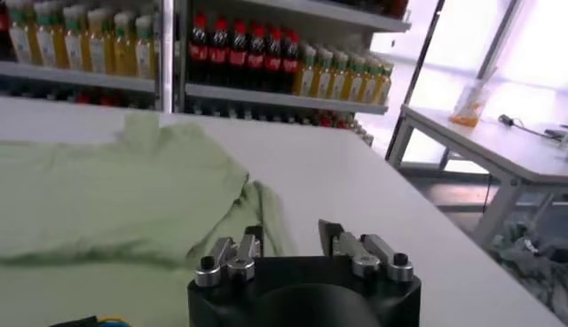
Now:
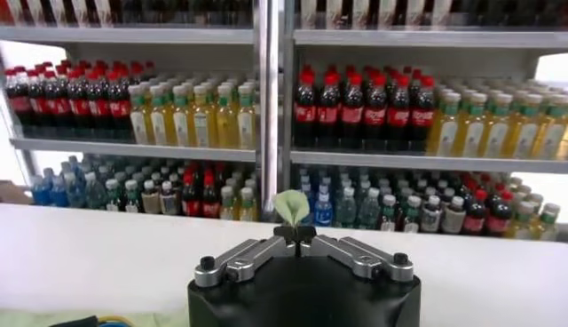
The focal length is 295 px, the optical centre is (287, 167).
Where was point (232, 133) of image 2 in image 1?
[129, 64]
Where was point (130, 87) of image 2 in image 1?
[8, 1]
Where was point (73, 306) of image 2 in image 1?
[46, 139]
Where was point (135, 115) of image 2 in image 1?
[15, 31]
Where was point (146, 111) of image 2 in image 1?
[30, 29]
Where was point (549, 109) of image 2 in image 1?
[369, 69]
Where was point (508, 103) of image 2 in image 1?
[345, 61]
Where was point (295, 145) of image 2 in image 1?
[189, 80]
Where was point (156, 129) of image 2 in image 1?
[44, 50]
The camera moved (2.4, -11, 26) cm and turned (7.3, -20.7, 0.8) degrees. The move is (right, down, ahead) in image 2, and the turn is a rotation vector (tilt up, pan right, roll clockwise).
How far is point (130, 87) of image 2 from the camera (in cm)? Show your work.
Match in image 1: (8, 1)
Lens distortion: small
Corrected for the turn = (8, 1) rotated by (-7.3, 20.7, -0.8) degrees = (170, 78)
Shift in x = 170 - 130 = 40 px
Pixels from centre = 170 - 287 = -117 px
Depth = (focal length · move right - pixels from centre · move ahead) / shift = (295 · 2.4 - (-117) · 26) / 40 = (708 - (-3042)) / 40 = 3750 / 40 = 93.8 cm
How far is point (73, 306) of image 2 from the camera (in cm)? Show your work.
Match in image 1: (46, 139)
Lens distortion: small
Corrected for the turn = (46, 139) rotated by (-7.3, 20.7, -0.8) degrees = (188, 181)
Shift in y = 181 - 306 = -125 px
Pixels from centre = 181 - 167 = 14 px
Depth = (focal length · move down - pixels from centre · move ahead) / shift = (295 · (-11) - 14 · 26) / (-125) = (-3245 - 364) / (-125) = -3609 / (-125) = 28.9 cm
